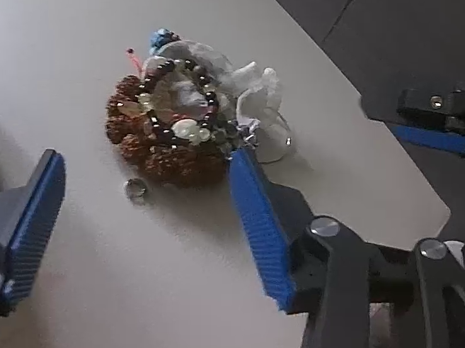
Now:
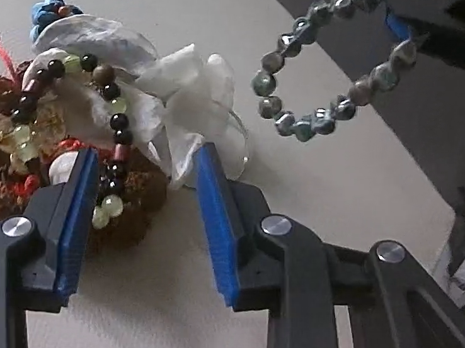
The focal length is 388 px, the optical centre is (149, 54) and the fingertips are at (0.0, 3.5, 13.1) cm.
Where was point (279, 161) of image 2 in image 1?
[311, 151]
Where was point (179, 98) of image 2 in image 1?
[245, 98]
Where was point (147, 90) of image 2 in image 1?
[226, 92]
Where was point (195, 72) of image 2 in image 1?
[256, 80]
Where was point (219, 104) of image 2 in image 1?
[270, 107]
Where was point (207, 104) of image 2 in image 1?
[263, 106]
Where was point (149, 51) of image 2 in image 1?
[228, 66]
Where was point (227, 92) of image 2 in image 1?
[276, 92]
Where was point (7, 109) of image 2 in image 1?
[137, 95]
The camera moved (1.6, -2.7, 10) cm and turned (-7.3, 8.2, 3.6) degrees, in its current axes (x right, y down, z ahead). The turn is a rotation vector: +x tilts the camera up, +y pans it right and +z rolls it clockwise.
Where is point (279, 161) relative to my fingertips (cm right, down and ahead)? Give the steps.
In image 1: (311, 151)
Lens distortion: noticeable, but triangulation still works here
Without the rotation = (311, 151) rotated by (7.3, -8.2, -3.6) degrees = (250, 89)
Disparity in y = 89 - 161 = -72 px
Pixels from centre = 89 - 54 = 35 px
Depth = (focal length * move down - pixels from centre * move ahead) / disparity = (388 * (-2.7) - 35 * 10) / (-72) = (-1047.6 - 350) / (-72) = -1397.6 / (-72) = 19.4 cm
Right of the camera ≈ 6.9 cm
Down from the camera ≈ 5.7 cm
From the fingertips = (right, down, depth) - fingertips = (6.9, 5.7, 19.4) - (0.0, 3.5, 13.1) = (6.9, 2.2, 6.3) cm
Is that point where the fingertips would close? no
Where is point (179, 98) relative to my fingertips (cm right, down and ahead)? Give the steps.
In image 1: (245, 98)
Lens distortion: small
Without the rotation = (245, 98) rotated by (7.3, -8.2, -3.6) degrees = (188, 44)
Disparity in y = 44 - 98 = -54 px
Pixels from centre = 44 - 54 = -10 px
Depth = (focal length * move down - pixels from centre * move ahead) / disparity = (388 * (-2.7) - (-10) * 10) / (-54) = (-1047.6 - (-100)) / (-54) = -947.6 / (-54) = 17.5 cm
Right of the camera = (x - centre x) * depth / focal length = (179 - 149) * 17.5 / 388 = 1.4 cm
Down from the camera = (y - centre y) * depth / focal length = (98 - 54) * 17.5 / 388 = 2.0 cm
From the fingertips = (right, down, depth) - fingertips = (1.4, 2.0, 17.5) - (0.0, 3.5, 13.1) = (1.4, -1.5, 4.4) cm
Is that point where the fingertips would close? no
